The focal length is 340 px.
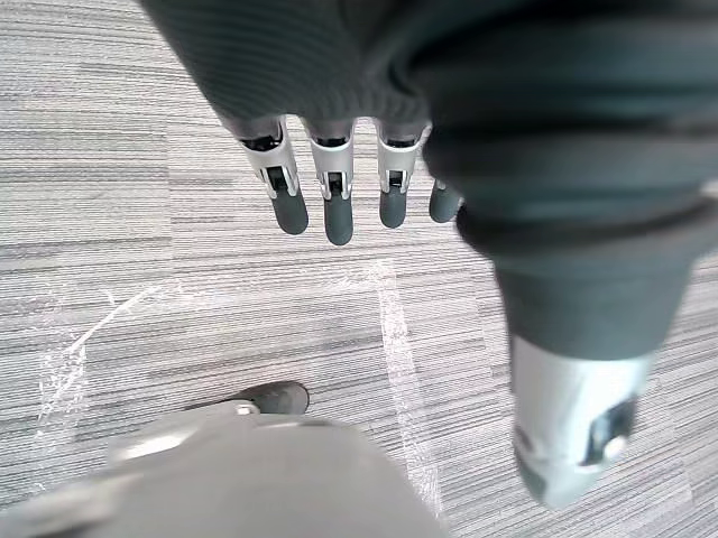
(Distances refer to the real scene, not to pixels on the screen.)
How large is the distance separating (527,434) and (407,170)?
0.117 m

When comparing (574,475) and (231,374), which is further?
(231,374)

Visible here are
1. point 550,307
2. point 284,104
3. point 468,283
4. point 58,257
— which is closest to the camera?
point 550,307

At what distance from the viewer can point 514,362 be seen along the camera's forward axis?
0.069 meters

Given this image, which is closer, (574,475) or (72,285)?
(574,475)

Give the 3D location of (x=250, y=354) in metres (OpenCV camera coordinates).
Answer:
(-0.179, 0.112, 0.511)

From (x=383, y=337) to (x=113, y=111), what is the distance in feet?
1.794

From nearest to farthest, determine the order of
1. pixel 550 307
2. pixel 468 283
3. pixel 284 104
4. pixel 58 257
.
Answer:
pixel 550 307
pixel 284 104
pixel 58 257
pixel 468 283

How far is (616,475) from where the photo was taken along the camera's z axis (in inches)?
28.17

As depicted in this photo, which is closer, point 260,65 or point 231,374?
point 260,65

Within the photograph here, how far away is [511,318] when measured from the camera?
65mm

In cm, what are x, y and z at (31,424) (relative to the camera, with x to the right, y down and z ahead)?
(-42.8, 18.2, 42.2)

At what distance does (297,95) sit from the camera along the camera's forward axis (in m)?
0.078

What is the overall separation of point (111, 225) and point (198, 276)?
13.5cm

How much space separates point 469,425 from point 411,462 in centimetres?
13.0

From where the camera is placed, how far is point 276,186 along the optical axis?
14.2cm

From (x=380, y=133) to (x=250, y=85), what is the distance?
6.8cm

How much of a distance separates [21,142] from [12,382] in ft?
1.070

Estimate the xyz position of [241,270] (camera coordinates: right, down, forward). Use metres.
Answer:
(-0.199, -0.015, 0.527)

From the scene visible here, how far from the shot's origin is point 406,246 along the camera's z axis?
63.6cm

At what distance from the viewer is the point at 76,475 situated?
0.431 m

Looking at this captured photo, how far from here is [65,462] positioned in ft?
1.402

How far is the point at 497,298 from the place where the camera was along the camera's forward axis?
69.0 centimetres
